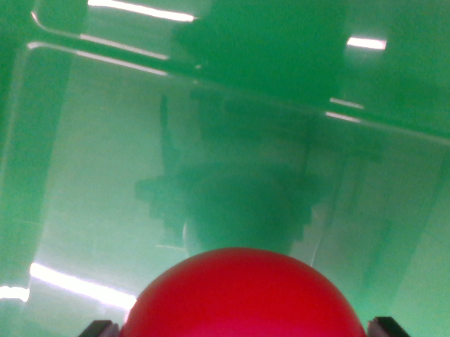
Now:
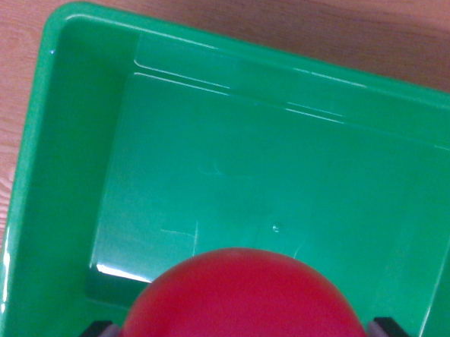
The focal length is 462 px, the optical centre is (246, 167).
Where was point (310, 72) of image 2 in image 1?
out of view
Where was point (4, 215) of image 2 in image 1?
out of view
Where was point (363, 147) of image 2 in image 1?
out of view
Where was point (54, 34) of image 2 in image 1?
out of view
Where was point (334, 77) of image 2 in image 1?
out of view
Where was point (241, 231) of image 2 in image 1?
out of view
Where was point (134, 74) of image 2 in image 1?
[32, 45]
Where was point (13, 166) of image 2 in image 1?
out of view
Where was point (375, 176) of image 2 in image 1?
out of view
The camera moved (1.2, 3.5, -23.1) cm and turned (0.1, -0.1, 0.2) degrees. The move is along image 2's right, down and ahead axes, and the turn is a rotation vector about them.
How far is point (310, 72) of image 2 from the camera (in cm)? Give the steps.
In image 1: out of view, so can't triangulate
Estimated depth: about 31.5 cm
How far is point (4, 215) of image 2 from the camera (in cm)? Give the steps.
In image 1: out of view, so can't triangulate
Estimated depth: about 45.2 cm
